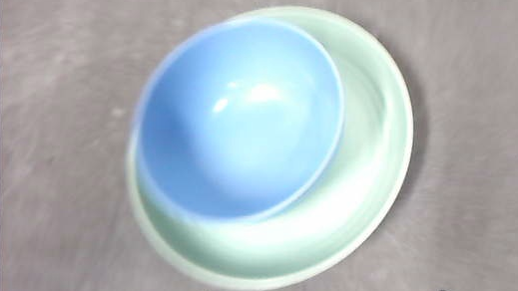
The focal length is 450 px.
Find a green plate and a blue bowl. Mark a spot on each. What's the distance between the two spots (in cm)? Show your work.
Green plate: pixel (282, 250), depth ≈ 30.3 cm
Blue bowl: pixel (241, 111), depth ≈ 34.4 cm
Gap in the image plane ≈ 10.8 cm
Depth gap = 34.4 − 30.3 = 4.1 cm
Total distance = √(gap in the image plane² + depth gap²) = √(10.8² + 4.1²) = 11.6 cm
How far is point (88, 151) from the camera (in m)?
0.367
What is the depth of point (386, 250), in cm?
29.3
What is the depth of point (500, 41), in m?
0.316
